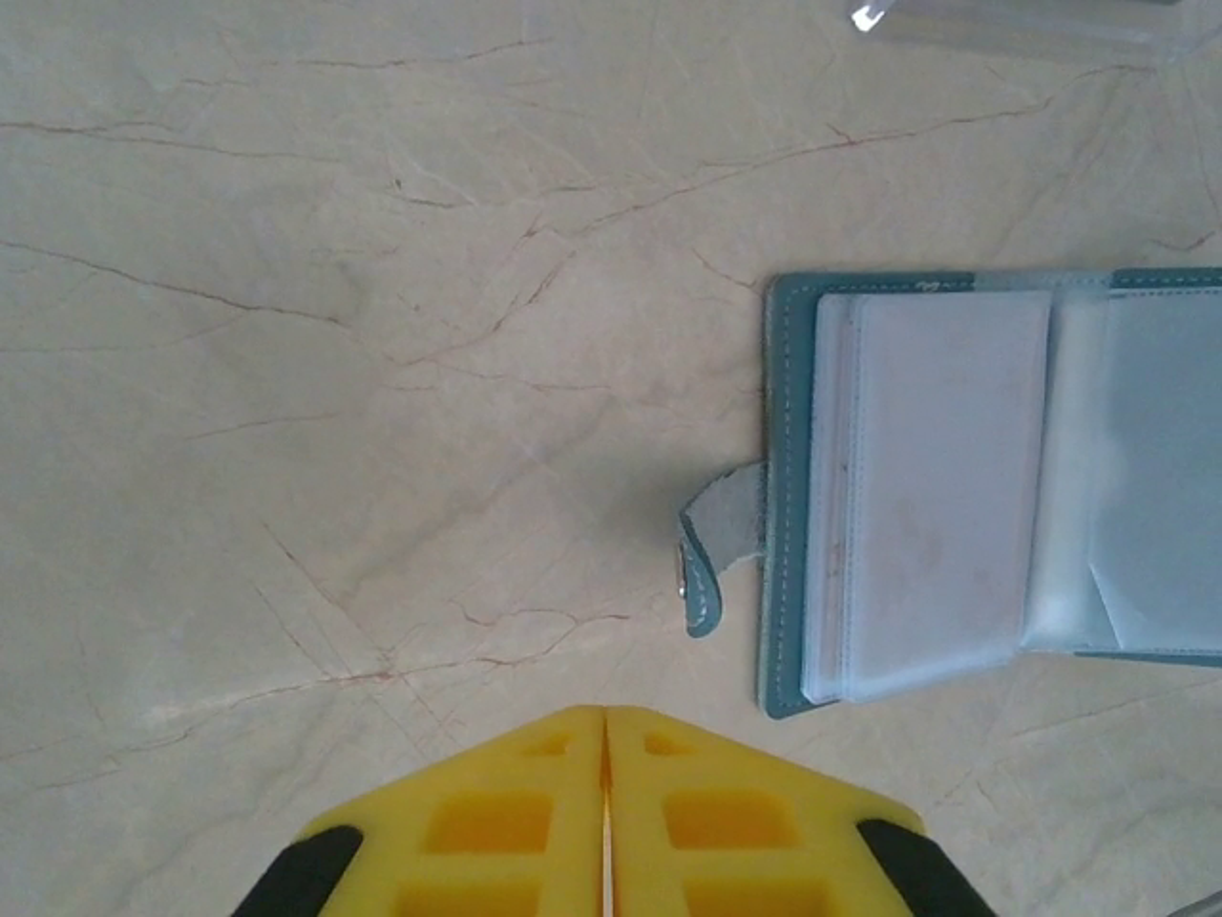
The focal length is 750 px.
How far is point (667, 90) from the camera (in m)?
0.146
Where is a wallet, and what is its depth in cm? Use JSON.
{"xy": [986, 486], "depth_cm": 18.3}
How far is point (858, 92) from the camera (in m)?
0.162
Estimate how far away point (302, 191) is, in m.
0.125
